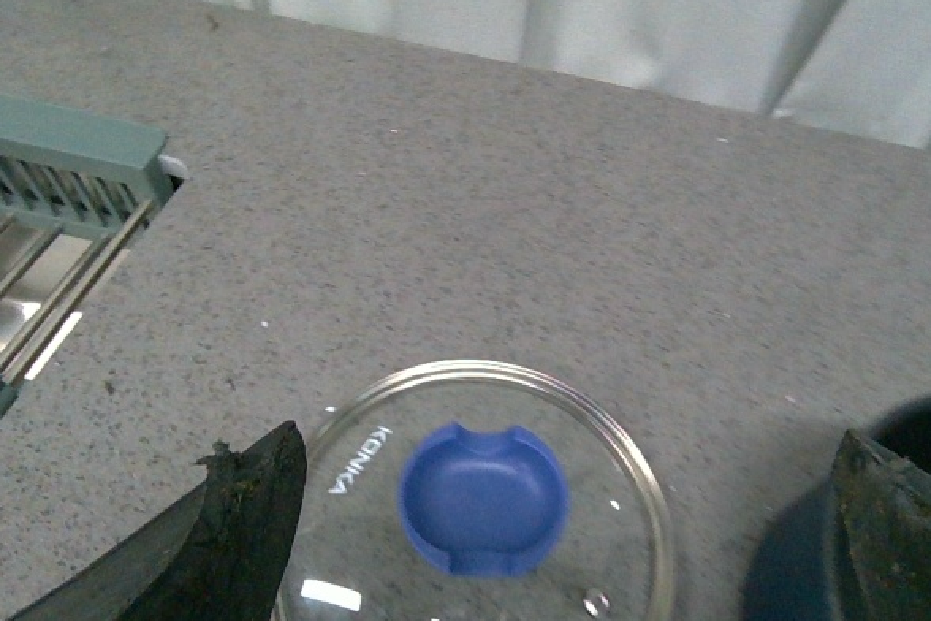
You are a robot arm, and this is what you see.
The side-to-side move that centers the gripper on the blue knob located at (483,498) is 1.8 cm to the left.
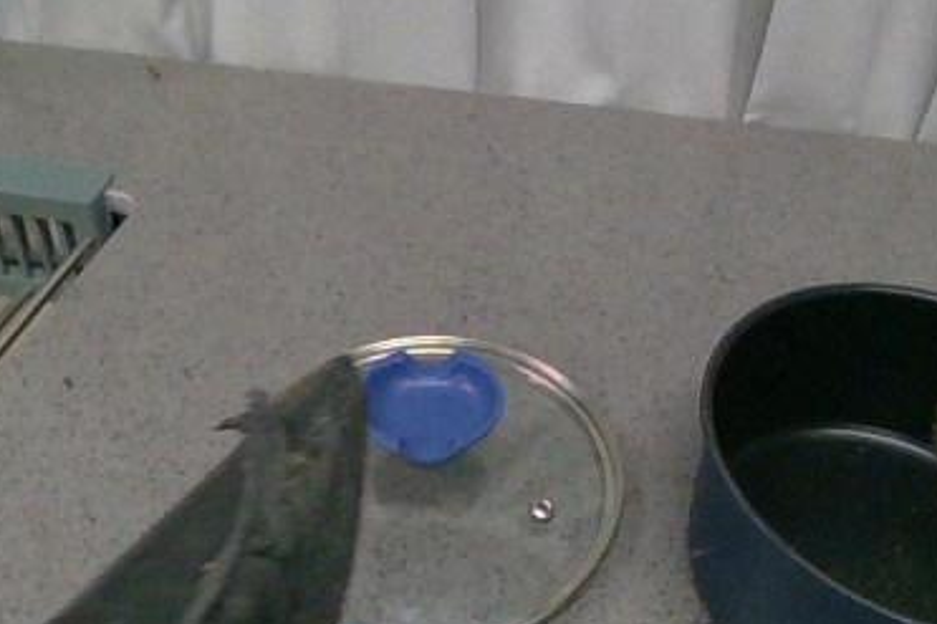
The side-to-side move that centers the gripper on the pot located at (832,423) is 12.4 cm to the right.
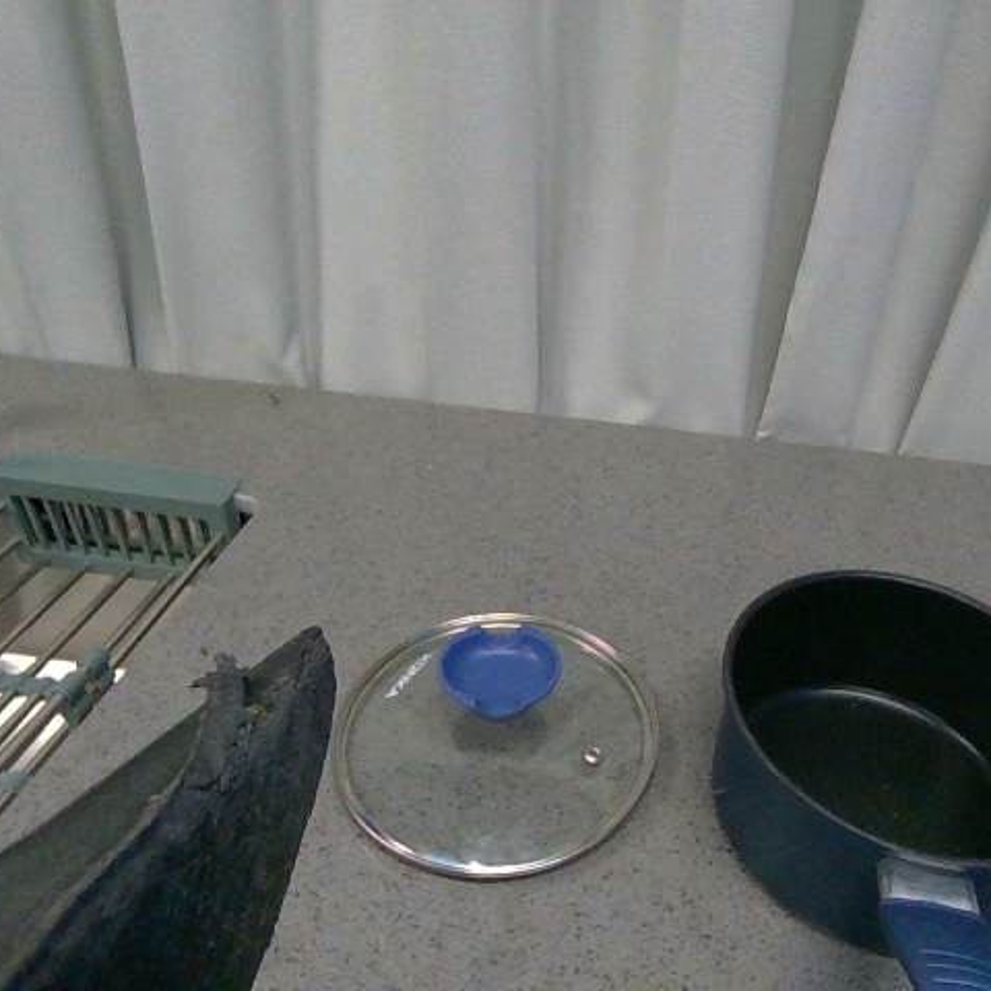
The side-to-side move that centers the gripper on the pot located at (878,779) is 13.6 cm to the right.
